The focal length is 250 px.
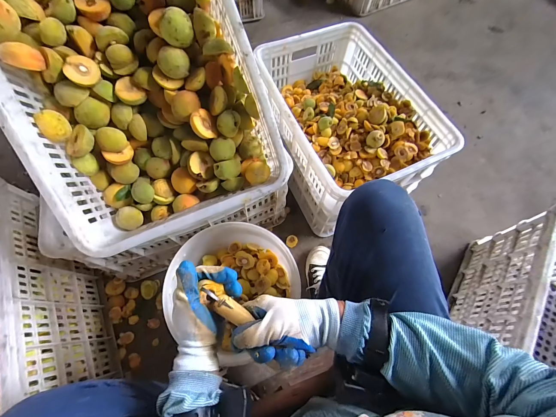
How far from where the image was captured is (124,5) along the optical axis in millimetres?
428

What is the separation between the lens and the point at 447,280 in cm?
78.4

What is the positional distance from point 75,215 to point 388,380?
1.630 feet

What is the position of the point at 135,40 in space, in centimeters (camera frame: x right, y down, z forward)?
(-24.9, -29.3, 44.4)

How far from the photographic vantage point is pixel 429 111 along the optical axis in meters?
0.639

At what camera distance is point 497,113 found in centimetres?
105.1

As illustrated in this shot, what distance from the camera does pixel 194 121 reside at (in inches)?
17.23

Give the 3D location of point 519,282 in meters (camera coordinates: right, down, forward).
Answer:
(0.503, 0.154, 0.530)

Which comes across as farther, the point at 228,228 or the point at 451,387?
the point at 228,228

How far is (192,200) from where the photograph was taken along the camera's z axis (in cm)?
49.8

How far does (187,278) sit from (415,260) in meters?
0.307

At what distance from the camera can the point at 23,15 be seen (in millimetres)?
378

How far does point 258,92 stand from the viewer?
41.3cm

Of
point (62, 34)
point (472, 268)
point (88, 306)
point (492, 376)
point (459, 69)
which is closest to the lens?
point (492, 376)

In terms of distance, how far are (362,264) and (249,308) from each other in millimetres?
170

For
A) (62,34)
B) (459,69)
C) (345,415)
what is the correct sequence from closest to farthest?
(345,415)
(62,34)
(459,69)

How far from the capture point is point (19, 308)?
456 millimetres

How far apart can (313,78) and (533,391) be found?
2.899 feet

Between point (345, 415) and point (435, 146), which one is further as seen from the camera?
point (435, 146)

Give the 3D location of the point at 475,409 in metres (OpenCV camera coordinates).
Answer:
(0.196, 0.200, 0.252)

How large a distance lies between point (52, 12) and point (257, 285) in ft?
1.966

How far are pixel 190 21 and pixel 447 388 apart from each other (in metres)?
0.600

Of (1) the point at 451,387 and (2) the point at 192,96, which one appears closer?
(1) the point at 451,387
